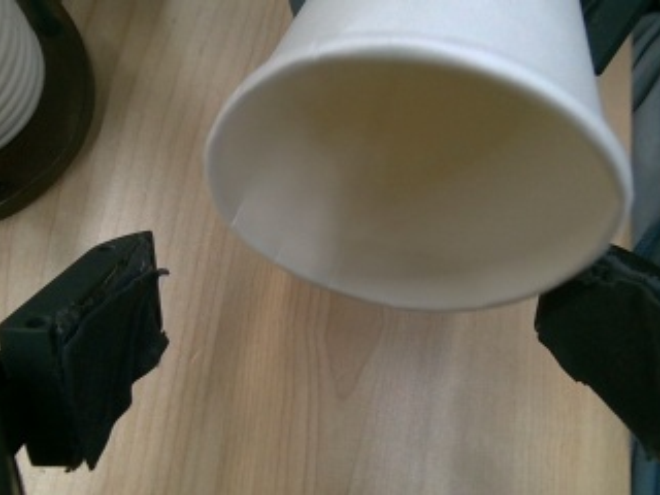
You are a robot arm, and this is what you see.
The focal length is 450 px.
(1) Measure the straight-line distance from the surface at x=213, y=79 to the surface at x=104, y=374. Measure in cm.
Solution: 14.6 cm.
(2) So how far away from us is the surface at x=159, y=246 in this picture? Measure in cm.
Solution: 16.6 cm.
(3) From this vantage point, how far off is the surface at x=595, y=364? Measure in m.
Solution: 0.081 m.
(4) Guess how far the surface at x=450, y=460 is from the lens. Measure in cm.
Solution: 17.5 cm.
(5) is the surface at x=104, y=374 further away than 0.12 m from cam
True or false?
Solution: False.
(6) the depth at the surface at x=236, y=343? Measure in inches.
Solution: 6.5 in.
